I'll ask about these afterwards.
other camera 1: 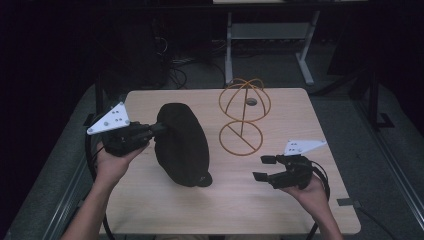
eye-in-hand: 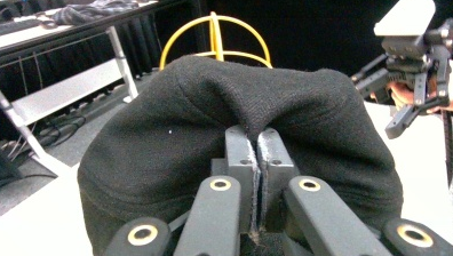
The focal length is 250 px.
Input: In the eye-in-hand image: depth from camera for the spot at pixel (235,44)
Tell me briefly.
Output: Looks like 6 feet.
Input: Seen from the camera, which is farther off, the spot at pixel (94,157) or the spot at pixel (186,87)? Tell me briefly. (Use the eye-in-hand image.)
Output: The spot at pixel (94,157), it's more distant.
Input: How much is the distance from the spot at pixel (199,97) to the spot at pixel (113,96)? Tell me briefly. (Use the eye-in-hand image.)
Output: 8 feet
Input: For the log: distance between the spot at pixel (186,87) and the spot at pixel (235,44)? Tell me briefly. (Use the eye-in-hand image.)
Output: Roughly 6 feet in a straight line.
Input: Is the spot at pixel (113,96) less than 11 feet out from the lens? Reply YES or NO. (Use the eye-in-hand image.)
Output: YES
